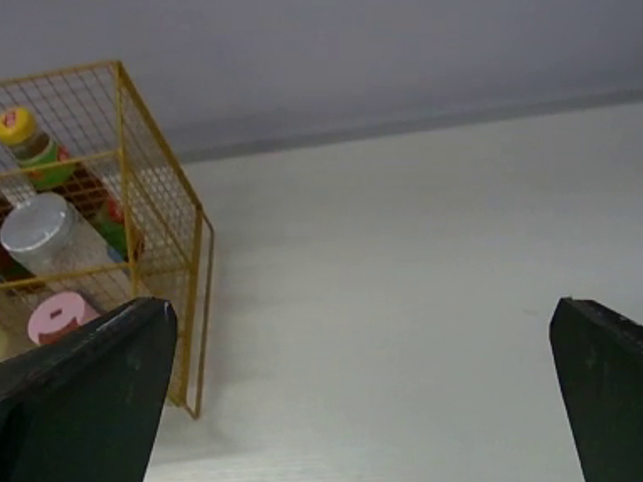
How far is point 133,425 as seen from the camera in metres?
0.130

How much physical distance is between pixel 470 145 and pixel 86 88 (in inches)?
17.02

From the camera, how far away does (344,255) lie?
2.188 feet

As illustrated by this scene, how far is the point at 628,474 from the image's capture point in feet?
0.345

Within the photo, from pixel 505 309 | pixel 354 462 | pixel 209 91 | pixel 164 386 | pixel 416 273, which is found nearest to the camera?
pixel 164 386

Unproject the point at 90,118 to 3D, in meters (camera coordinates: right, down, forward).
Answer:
(-0.271, -0.144, 0.789)

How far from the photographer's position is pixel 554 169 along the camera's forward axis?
0.670 metres

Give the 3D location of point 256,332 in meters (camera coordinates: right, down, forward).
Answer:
(-0.061, 0.087, 0.638)

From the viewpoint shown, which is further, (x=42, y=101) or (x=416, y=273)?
(x=42, y=101)

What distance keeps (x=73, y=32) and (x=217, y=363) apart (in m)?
0.374

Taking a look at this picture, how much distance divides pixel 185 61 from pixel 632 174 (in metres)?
0.482

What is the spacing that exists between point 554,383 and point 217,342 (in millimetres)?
308

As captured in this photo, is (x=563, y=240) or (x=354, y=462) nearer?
(x=354, y=462)

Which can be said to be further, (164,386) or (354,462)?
(354,462)

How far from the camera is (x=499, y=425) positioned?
1.754ft

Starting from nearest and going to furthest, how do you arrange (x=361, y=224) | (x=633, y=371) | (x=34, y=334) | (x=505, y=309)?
(x=633, y=371)
(x=34, y=334)
(x=505, y=309)
(x=361, y=224)

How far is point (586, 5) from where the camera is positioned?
0.645 m

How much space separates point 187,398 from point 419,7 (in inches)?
17.31

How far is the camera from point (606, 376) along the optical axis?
114mm

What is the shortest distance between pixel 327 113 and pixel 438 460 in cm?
41.8

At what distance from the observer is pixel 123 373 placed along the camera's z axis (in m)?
0.125

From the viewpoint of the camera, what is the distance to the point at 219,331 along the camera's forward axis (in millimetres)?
649

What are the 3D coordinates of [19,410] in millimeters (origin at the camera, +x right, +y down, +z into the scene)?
(-39, 22, 89)
